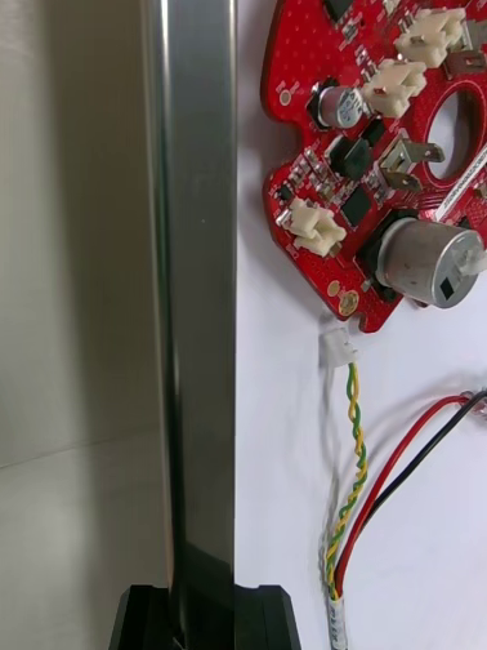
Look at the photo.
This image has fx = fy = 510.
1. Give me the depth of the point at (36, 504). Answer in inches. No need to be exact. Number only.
4
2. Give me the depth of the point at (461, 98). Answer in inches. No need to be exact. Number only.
5
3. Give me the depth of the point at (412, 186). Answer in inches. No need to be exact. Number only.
5
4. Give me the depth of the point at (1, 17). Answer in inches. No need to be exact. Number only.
3
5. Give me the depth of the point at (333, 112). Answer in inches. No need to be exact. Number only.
4
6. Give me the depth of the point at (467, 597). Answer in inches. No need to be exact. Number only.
8
